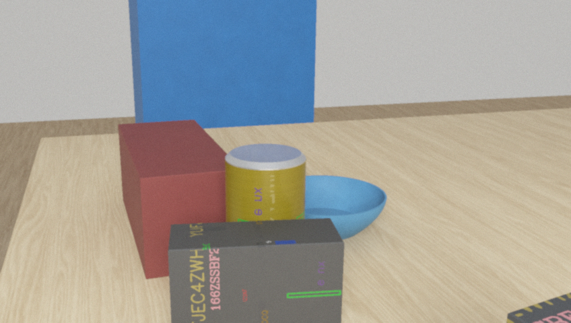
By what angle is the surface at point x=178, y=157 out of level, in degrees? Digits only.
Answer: 0
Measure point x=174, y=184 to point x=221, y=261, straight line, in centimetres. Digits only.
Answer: 12.5
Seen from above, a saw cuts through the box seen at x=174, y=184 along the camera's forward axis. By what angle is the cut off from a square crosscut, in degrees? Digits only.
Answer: 71
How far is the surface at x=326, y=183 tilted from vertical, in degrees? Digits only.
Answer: 22
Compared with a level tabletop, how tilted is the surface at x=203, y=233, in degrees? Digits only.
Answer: 0
